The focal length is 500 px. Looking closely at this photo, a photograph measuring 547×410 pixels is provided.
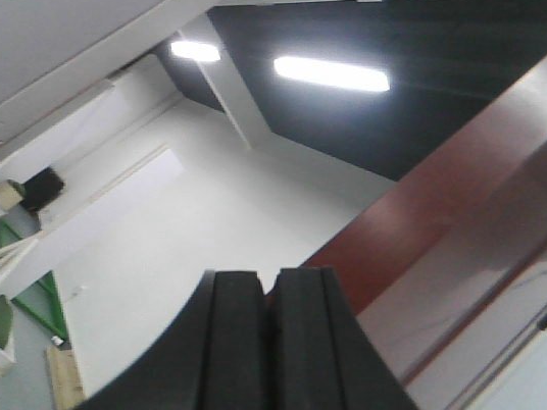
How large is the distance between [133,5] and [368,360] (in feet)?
1.968

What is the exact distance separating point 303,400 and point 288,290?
29 millimetres

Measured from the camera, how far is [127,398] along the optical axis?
73 millimetres

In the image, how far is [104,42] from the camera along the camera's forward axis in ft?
1.924

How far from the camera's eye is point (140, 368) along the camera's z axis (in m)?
0.081

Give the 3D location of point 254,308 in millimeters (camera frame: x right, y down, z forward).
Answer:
(-4, 20, 99)

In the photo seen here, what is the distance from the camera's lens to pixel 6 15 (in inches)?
20.23

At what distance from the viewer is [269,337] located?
95 millimetres

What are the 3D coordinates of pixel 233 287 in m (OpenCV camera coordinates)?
(-0.008, 0.017, 0.105)

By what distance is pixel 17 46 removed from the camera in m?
0.532

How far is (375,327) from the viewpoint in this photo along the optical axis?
34.2 cm

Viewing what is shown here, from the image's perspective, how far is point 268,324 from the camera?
0.098 m

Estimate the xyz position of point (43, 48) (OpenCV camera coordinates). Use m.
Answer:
(-0.252, -0.172, 0.548)

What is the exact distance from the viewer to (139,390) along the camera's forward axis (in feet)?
0.247

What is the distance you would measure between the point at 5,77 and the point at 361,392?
1.881 feet

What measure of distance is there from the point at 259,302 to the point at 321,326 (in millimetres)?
15
